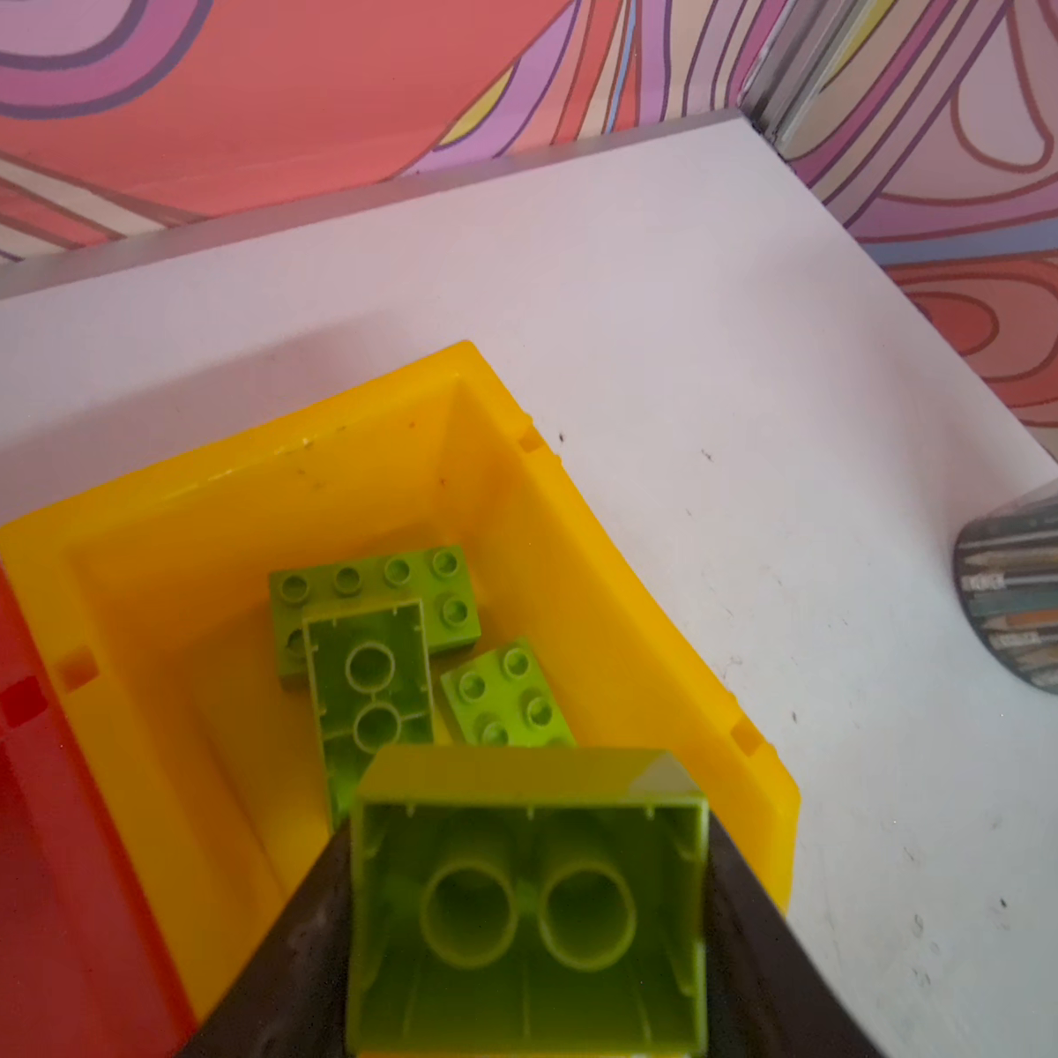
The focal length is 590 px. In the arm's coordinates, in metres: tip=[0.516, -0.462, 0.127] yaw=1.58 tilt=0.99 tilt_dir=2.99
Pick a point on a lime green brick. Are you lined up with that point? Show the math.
Lime green brick: pixel (527, 897)
Going straight down, the gripper lands at: (504, 862)
Offset right in the picture ≈ 0.001 m
Offset up in the picture ≈ -0.004 m
Picture right, in the arm's axes = (cos(yaw), sin(yaw)) = (cos(1.58), sin(1.58)) = (-0.009, 1.000)
Picture up, in the arm's axes = (-sin(yaw), cos(yaw)) = (-1.000, -0.009)
Move = offset right × picture right + offset up × picture up = 0.001 × (-0.009, 1.000) + (-0.004) × (-1.000, -0.009) = (0.004, 0.001) m
New position = tip + move = (0.516, -0.462) + (0.004, 0.001) = (0.520, -0.461) m
Distance to move = √(0.004² + 0.001²) = 0.004 m
Lined up (within 0.02 m)? 0.004 < 0.02, so yes
